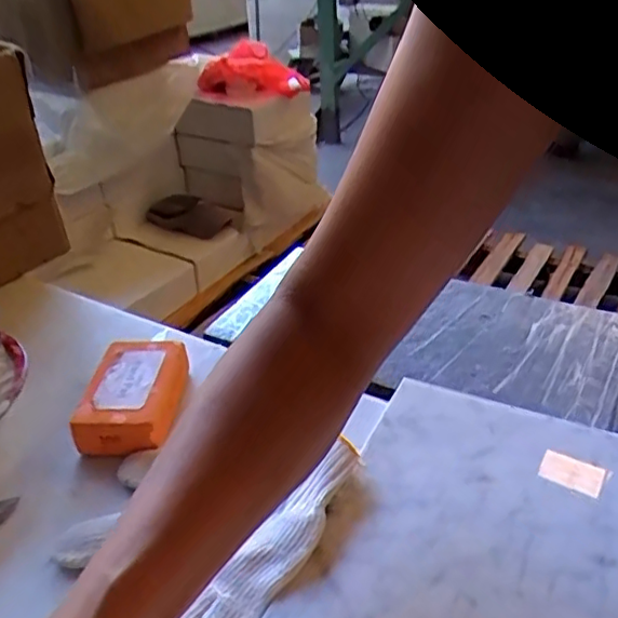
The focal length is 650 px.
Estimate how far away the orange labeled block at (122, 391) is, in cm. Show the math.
Edge pixels: (162, 340), (104, 456)
True span ≈ 9.1 cm
Apparent span = sqrt((162 - 104)^2 + (456 - 340)^2) = 130 px
Depth = focal length * true span / apparent span = 650 * 9.1 / 130 = 45.5 cm
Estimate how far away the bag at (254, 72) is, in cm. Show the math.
Edge pixels: (198, 78), (309, 82)
True span ≈ 28.8 cm
Apparent span = sqrt((309 - 198)^2 + (82 - 78)^2) = 111 px
Depth = focal length * true span / apparent span = 650 * 28.8 / 111 = 168.6 cm
